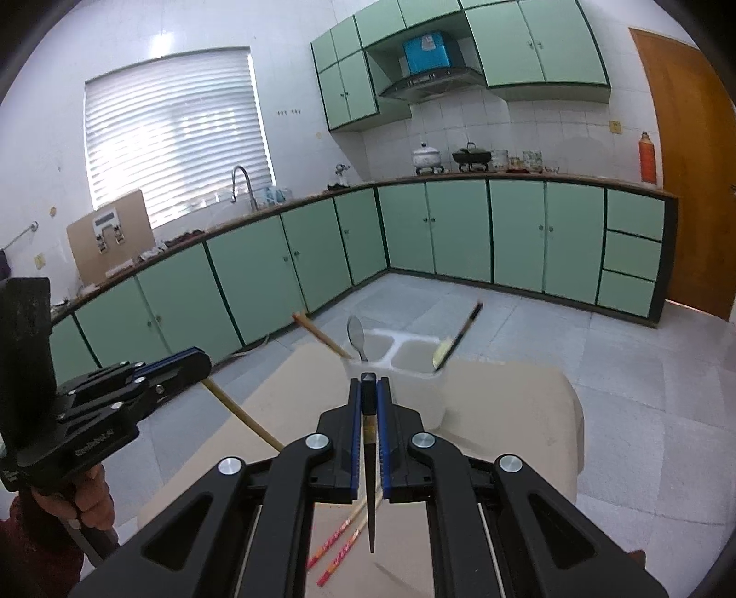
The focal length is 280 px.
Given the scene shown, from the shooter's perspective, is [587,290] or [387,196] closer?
[587,290]

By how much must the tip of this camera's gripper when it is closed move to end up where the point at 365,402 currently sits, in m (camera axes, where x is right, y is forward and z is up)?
(-0.002, -0.018, 0.000)

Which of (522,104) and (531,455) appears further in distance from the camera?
(522,104)

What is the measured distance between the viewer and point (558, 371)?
1.367 ft

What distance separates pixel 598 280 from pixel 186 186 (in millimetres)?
2715

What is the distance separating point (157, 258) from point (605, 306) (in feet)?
8.175

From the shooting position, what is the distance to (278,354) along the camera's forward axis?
5.188ft

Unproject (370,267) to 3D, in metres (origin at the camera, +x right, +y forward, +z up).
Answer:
(0.021, 2.254, 0.373)

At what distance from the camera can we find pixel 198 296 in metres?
1.353

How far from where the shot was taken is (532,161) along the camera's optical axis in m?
1.263

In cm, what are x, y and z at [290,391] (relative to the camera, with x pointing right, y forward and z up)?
(-15.1, 51.9, -15.1)

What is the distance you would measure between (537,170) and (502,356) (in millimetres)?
1103

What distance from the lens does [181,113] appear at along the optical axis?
1.312 meters

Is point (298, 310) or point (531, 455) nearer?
point (531, 455)

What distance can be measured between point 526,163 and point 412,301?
117.2 cm

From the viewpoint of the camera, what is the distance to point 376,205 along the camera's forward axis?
2152 millimetres

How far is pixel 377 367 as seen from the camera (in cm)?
35.6

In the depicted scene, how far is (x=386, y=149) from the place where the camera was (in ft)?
7.966

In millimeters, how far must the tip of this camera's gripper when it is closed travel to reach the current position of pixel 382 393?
25

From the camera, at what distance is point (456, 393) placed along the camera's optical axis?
0.437 metres

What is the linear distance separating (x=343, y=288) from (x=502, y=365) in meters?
1.679

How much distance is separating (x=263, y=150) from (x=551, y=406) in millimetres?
2388

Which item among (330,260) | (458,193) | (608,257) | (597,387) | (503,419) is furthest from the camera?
(330,260)

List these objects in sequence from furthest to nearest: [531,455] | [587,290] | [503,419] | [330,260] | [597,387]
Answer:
[330,260], [587,290], [597,387], [503,419], [531,455]

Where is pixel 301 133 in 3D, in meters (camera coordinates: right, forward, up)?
(-0.587, 2.052, 1.572)

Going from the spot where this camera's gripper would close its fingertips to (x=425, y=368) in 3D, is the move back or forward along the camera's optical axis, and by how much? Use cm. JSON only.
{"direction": "forward", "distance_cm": 25.4}

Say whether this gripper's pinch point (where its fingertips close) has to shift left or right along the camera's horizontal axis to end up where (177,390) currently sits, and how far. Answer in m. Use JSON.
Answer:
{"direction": "left", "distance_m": 0.112}
